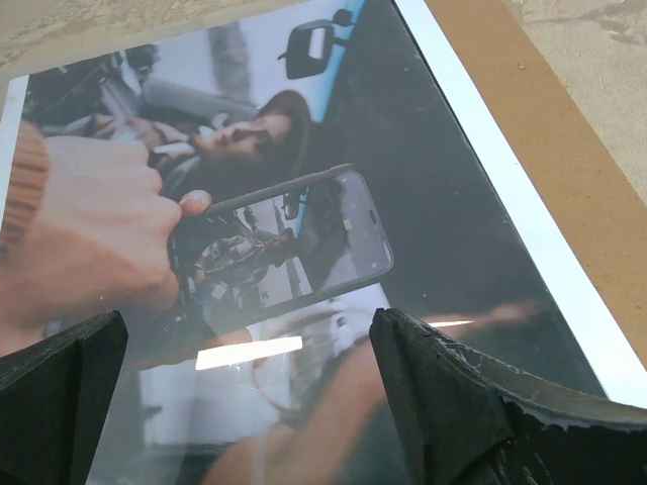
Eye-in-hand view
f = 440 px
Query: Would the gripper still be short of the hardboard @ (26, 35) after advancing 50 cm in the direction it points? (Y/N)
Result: N
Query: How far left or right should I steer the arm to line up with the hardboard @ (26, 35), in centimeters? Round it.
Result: 19 to the left
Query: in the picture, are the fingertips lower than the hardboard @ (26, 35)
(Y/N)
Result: Y
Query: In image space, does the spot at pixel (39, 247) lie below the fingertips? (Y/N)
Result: N
